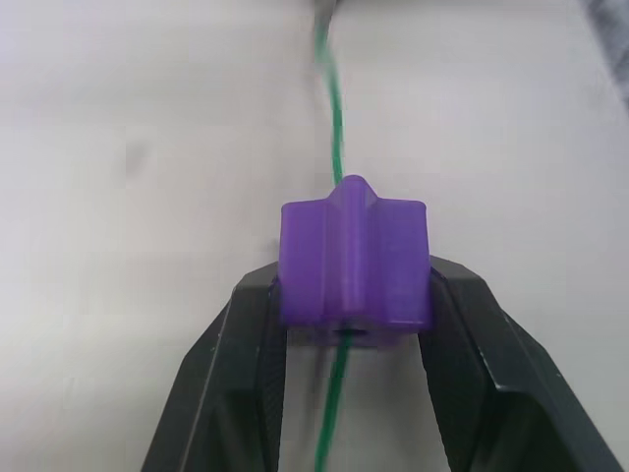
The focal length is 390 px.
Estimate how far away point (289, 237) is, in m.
0.085
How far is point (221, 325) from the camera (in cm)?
7.0
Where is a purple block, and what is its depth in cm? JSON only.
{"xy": [355, 263], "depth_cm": 7.3}
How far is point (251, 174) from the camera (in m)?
0.111
